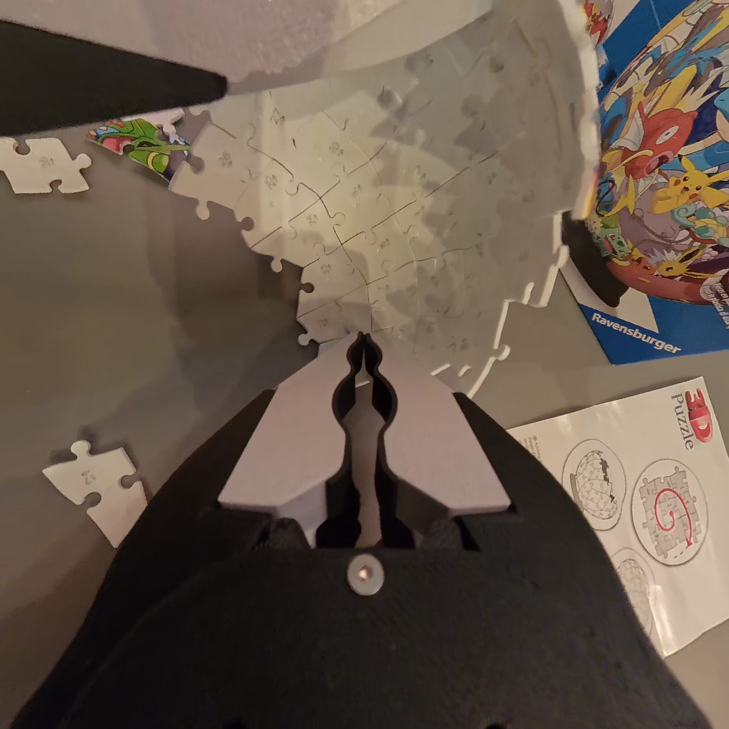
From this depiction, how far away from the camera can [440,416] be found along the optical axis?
0.284ft

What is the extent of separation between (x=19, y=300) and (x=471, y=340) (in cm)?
18.5

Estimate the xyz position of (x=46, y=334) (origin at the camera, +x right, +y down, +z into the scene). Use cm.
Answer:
(-13.2, -1.2, 12.7)

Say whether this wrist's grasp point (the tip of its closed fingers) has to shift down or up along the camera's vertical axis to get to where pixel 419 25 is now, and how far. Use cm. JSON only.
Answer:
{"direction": "up", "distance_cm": 4.2}

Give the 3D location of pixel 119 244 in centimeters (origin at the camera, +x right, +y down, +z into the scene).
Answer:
(-11.2, -5.5, 14.0)

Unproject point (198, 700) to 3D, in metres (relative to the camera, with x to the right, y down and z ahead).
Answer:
(-0.021, 0.042, 0.038)

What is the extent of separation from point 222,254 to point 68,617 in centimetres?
16.0

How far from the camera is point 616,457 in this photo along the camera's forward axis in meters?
0.19

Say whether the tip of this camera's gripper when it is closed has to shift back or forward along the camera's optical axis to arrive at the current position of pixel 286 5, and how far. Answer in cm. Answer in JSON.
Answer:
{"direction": "back", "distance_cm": 11.1}

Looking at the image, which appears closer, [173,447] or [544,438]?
[173,447]

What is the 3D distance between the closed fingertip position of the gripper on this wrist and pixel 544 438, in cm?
12.5

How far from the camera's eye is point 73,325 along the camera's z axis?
0.13 metres

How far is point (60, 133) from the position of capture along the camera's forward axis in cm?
13.9

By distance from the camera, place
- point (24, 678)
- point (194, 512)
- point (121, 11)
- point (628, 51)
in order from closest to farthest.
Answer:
point (121, 11) → point (194, 512) → point (24, 678) → point (628, 51)

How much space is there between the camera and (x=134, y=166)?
14.6 centimetres

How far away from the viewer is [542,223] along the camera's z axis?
3.52 inches

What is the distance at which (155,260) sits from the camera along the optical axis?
0.14 m

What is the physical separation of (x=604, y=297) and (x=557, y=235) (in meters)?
0.14

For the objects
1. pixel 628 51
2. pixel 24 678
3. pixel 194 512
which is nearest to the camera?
pixel 194 512

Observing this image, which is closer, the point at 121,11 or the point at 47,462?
the point at 121,11

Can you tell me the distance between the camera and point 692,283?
149 millimetres

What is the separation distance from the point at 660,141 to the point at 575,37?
130 millimetres

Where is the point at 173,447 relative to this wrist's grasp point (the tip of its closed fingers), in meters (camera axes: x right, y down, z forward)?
(-0.084, 0.051, -0.019)

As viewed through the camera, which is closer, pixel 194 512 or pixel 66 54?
pixel 66 54

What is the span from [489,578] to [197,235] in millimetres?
172

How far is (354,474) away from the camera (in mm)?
151

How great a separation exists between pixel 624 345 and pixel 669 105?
0.392 feet
